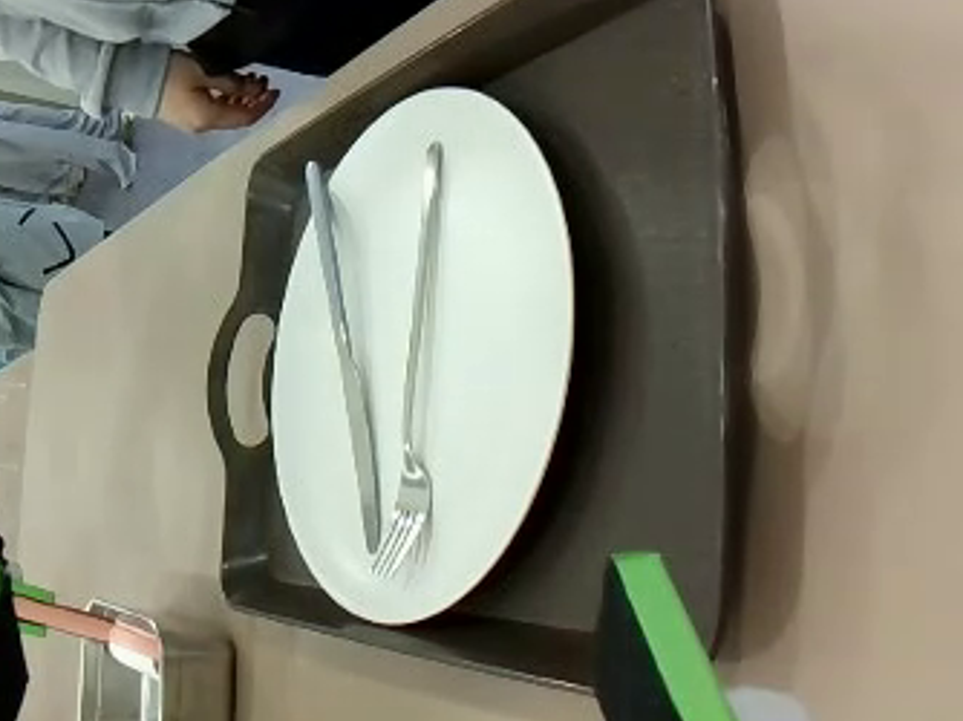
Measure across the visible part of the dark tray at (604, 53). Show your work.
Physical span ≈ 29.7 cm
Edge pixels: (475, 18), (475, 664)
Span in pixels = 664 − 18 = 646 px
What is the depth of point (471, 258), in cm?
47.8
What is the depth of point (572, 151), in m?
0.45
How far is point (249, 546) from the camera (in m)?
0.64
